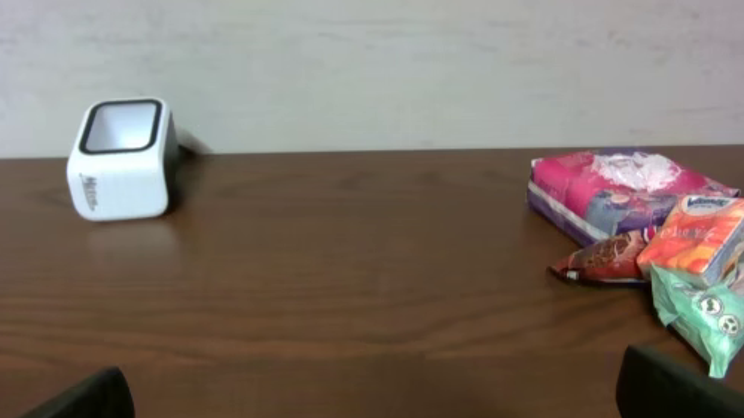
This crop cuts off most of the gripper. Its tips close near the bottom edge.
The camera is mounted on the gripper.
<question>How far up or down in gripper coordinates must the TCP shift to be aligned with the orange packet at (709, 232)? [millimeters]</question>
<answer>The up/down offset of the orange packet at (709, 232) from the tool axis, in gripper coordinates, is 75 mm down.</answer>
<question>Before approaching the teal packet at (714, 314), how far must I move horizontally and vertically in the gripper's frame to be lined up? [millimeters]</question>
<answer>Aligning the claw with the teal packet at (714, 314) in the gripper frame takes 226 mm to the right and 110 mm down.</answer>
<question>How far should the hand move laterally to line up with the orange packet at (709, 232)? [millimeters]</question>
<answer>The left-right offset of the orange packet at (709, 232) with respect to the end effector is 244 mm to the right.</answer>
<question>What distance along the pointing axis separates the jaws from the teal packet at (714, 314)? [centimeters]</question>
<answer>Along the gripper's pointing direction, the teal packet at (714, 314) lies ahead of the fingertips by 18.6 cm.</answer>
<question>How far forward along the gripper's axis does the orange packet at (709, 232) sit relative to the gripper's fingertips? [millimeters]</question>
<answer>Depth-wise, along the approach, the orange packet at (709, 232) lies in front of the fingers by 235 mm.</answer>
